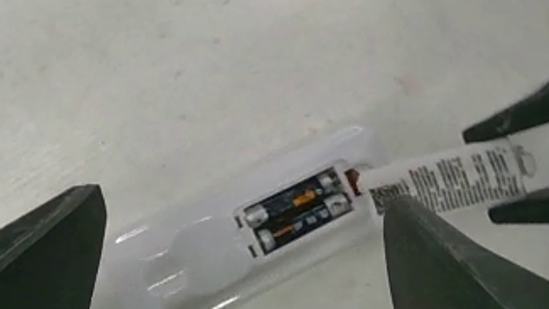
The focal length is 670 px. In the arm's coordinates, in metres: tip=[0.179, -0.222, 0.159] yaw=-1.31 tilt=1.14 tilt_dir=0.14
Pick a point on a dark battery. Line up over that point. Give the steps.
Dark battery: pixel (303, 196)
Going straight down, the gripper lands at: (175, 242)
Gap right in the image ≈ 0.054 m
Gap up in the image ≈ 0.021 m
Image right, in the arm's axes = (cos(yaw), sin(yaw)) = (cos(-1.31), sin(-1.31)) = (0.258, -0.966)
Image up, in the arm's axes = (-sin(yaw), cos(yaw)) = (0.966, 0.258)
Move = gap right · image right + gap up · image up = 0.054 · (0.258, -0.966) + 0.021 · (0.966, 0.258) = (0.034, -0.047) m
Target = tip + move = (0.179, -0.222) + (0.034, -0.047) = (0.213, -0.269) m
Length of the move = √(0.034² + (-0.047)²) = 0.058 m
Already lined up (within 0.02 m)? 0.058 ≥ 0.02, so no
